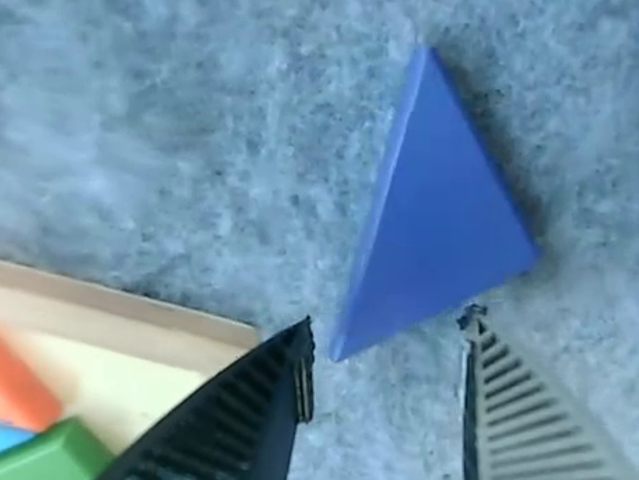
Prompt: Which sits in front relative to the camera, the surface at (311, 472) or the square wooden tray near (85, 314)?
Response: square wooden tray near (85, 314)

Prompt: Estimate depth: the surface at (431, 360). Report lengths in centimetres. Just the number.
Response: 13.7

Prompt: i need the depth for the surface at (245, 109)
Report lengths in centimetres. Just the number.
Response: 11.3

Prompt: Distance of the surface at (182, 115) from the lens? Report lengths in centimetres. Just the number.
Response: 11.4

